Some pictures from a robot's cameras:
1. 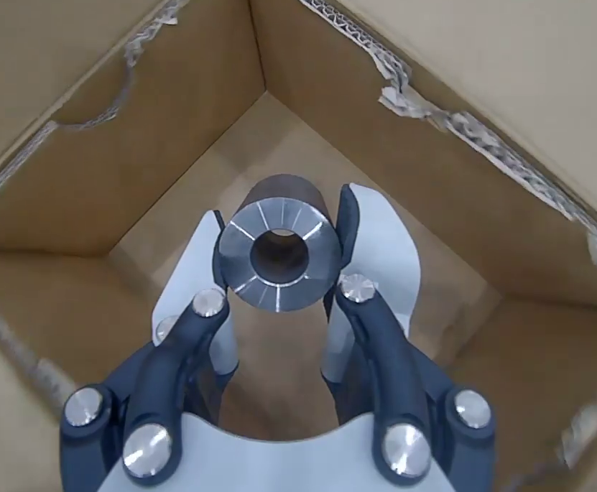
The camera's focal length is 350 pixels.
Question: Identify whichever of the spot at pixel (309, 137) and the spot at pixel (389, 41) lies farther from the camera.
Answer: The spot at pixel (309, 137)

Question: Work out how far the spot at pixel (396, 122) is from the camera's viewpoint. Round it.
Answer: 20 cm

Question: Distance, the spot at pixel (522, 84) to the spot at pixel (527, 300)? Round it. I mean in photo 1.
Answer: 18 cm

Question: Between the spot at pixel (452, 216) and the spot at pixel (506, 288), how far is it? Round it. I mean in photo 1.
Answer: 9 cm

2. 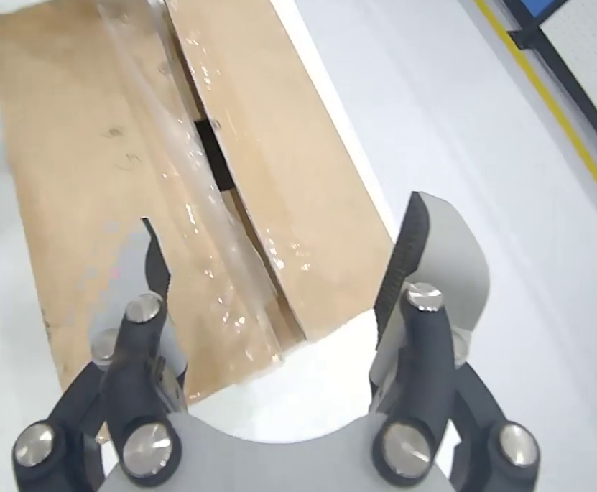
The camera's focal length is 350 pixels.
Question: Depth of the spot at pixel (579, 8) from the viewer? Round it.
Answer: 166 cm

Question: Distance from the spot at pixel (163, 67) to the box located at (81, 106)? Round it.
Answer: 6 cm

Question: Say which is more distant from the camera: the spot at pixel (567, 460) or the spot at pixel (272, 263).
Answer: The spot at pixel (567, 460)

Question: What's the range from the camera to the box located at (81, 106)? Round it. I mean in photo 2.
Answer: 22 cm

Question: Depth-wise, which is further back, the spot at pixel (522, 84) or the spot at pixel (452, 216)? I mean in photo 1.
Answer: The spot at pixel (452, 216)

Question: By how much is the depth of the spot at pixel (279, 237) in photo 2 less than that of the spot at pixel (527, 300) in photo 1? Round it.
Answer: 4 cm

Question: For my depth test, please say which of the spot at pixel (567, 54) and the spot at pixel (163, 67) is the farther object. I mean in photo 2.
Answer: The spot at pixel (567, 54)

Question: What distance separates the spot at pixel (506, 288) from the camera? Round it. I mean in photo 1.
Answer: 29 cm

